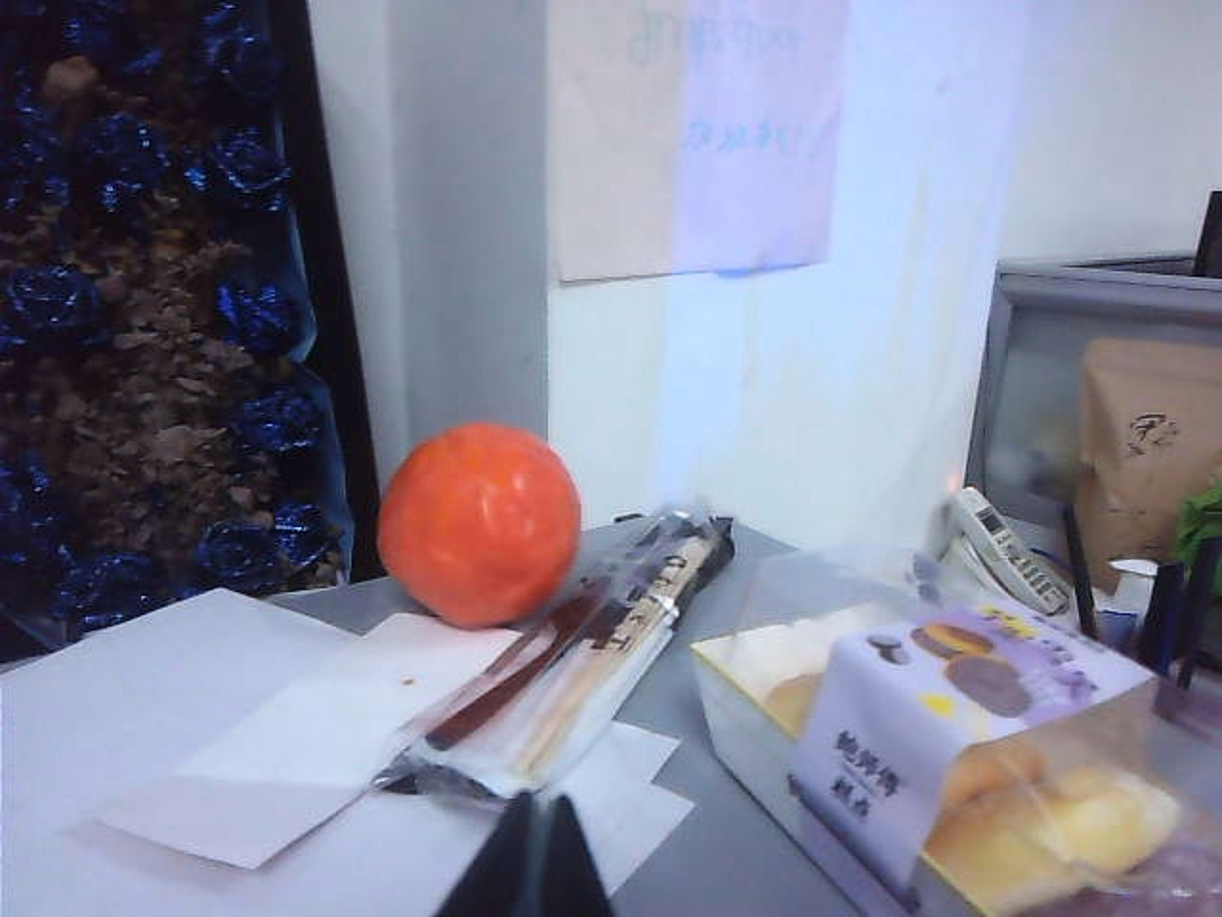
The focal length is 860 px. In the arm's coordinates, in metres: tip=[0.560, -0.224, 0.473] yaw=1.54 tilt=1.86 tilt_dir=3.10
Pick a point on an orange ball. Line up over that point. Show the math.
Orange ball: pixel (476, 526)
Going straight down, the gripper lands: below the picture
Error right in the picture: about -0.046 m
Error up in the picture: about 0.210 m
Picture right, in the arm's axes = (cos(yaw), sin(yaw)) = (cos(1.54), sin(1.54)) = (0.031, 1.000)
Picture up, in the arm's axes = (-sin(yaw), cos(yaw)) = (-1.000, 0.031)
Move = error right * picture right + error up * picture up = -0.046 * (0.031, 1.000) + 0.210 * (-1.000, 0.031) = (-0.211, -0.039) m
Goal = tip + move = (0.560, -0.224) + (-0.211, -0.039) = (0.349, -0.263) m
Distance to move = sqrt((-0.211)^2 + (-0.039)^2) = 0.215 m
Lined up already (within 0.02 m)? 0.215 >= 0.02, so no
